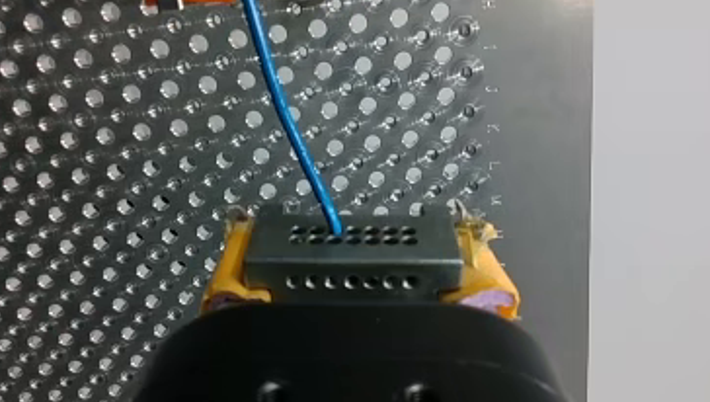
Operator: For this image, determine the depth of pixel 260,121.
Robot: Close to 30.6 centimeters.
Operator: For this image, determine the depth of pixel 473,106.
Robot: Close to 29.9 centimeters.
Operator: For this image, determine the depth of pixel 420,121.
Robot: Close to 30.3 centimeters.
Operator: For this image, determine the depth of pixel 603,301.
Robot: Close to 34.4 centimeters.
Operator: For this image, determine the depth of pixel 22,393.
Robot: Close to 37.6 centimeters.
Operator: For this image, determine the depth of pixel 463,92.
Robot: Close to 29.7 centimeters.
